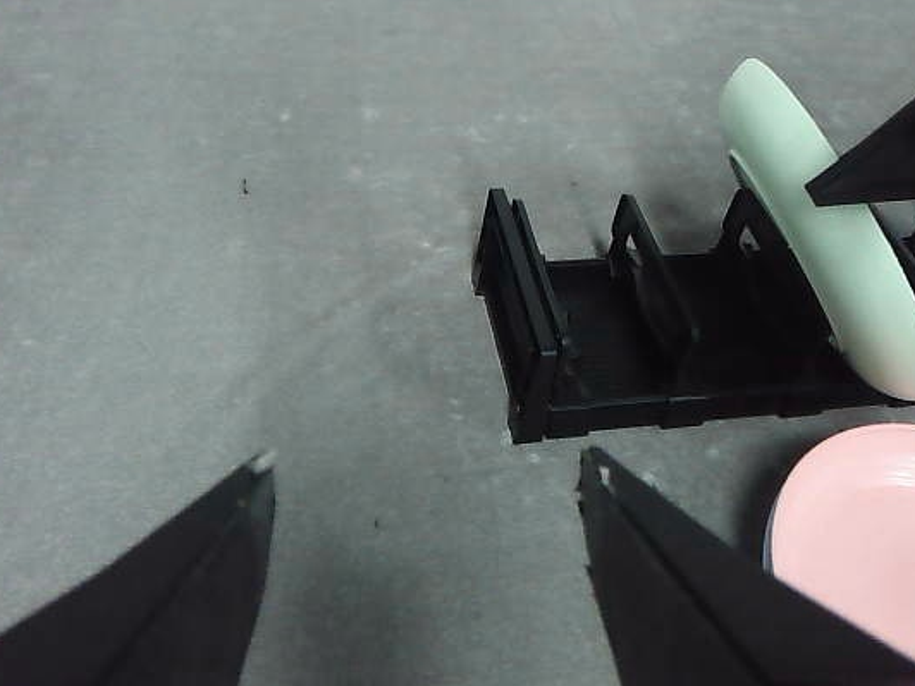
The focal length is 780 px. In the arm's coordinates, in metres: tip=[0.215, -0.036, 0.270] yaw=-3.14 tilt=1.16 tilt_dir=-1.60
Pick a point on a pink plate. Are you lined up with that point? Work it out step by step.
Pink plate: at (883, 530)
Where the gripper would land if lowered straight down: below the picture
Error right in the picture ≈ 0.245 m
Error up in the picture ≈ 0.134 m
Picture right, in the arm's axes = (cos(yaw), sin(yaw)) = (cos(-3.14), sin(-3.14)) = (-1.000, -0.002)
Picture up, in the arm's axes = (-sin(yaw), cos(yaw)) = (0.002, -1.000)
Move = error right × picture right + error up × picture up = 0.245 × (-1.000, -0.002) + 0.134 × (0.002, -1.000) = (-0.245, -0.134) m
New position = tip + move = (0.215, -0.036) + (-0.245, -0.134) = (-0.030, -0.170) m
Length of the move = √((-0.245)² + (-0.134)²) = 0.279 m
Lined up (within 0.02 m)? 0.279 ≥ 0.02, so no
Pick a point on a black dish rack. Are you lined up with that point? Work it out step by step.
Black dish rack: at (589, 341)
Where the gripper would land if lowered straight down: below the picture
Error right in the picture ≈ 0.107 m
Error up in the picture ≈ 0.241 m
Picture right, in the arm's axes = (cos(yaw), sin(yaw)) = (cos(-3.14), sin(-3.14)) = (-1.000, -0.002)
Picture up, in the arm's axes = (-sin(yaw), cos(yaw)) = (0.002, -1.000)
Move = error right × picture right + error up × picture up = 0.107 × (-1.000, -0.002) + 0.241 × (0.002, -1.000) = (-0.107, -0.241) m
New position = tip + move = (0.215, -0.036) + (-0.107, -0.241) = (0.108, -0.277) m
Length of the move = √((-0.107)² + (-0.241)²) = 0.264 m
Lined up (within 0.02 m)? 0.264 ≥ 0.02, so no
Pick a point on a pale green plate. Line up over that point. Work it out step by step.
Pale green plate: at (829, 255)
Where the gripper would land if lowered straight down: below the picture
Error right in the picture ≈ 0.181 m
Error up in the picture ≈ 0.189 m
Picture right, in the arm's axes = (cos(yaw), sin(yaw)) = (cos(-3.14), sin(-3.14)) = (-1.000, -0.002)
Picture up, in the arm's axes = (-sin(yaw), cos(yaw)) = (0.002, -1.000)
Move = error right × picture right + error up × picture up = 0.181 × (-1.000, -0.002) + 0.189 × (0.002, -1.000) = (-0.181, -0.189) m
New position = tip + move = (0.215, -0.036) + (-0.181, -0.189) = (0.034, -0.225) m
Length of the move = √((-0.181)² + (-0.189)²) = 0.262 m
Already lined up (within 0.02 m)? 0.262 ≥ 0.02, so no
